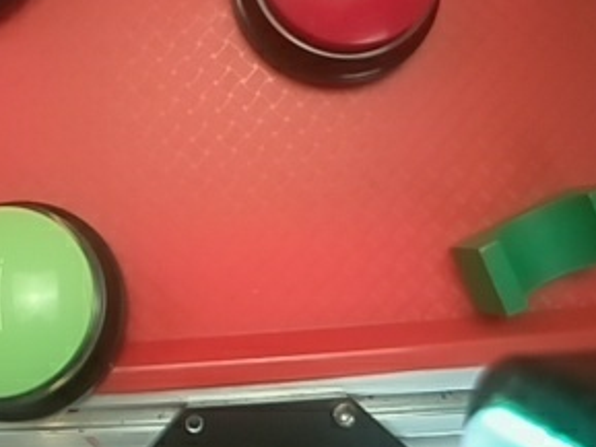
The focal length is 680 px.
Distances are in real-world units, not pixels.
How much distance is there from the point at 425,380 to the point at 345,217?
75mm

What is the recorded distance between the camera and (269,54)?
0.289 m

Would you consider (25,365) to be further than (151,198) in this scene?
No

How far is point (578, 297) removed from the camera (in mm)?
308

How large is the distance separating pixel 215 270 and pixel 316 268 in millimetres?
43

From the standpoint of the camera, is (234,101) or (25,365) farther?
(234,101)

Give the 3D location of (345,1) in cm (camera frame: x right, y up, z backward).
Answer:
(1.8, 8.5, -26.1)

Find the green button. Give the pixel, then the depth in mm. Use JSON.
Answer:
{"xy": [5, 307], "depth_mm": 217}

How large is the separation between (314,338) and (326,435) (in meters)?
0.040

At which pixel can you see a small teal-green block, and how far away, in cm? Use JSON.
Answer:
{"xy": [547, 248], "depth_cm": 28.4}

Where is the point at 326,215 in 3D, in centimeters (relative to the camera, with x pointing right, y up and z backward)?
(1.3, 0.4, -29.6)

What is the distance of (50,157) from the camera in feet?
0.927

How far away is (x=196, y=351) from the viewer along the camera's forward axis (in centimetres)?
27.9

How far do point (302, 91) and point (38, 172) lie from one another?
0.119 m

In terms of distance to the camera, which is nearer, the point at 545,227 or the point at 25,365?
the point at 25,365

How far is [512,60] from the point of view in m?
0.311

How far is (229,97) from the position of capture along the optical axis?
29.3 centimetres

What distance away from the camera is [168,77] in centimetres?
29.0

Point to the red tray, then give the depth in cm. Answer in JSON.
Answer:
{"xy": [209, 153], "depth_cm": 29.1}

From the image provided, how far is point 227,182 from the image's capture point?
0.291 m
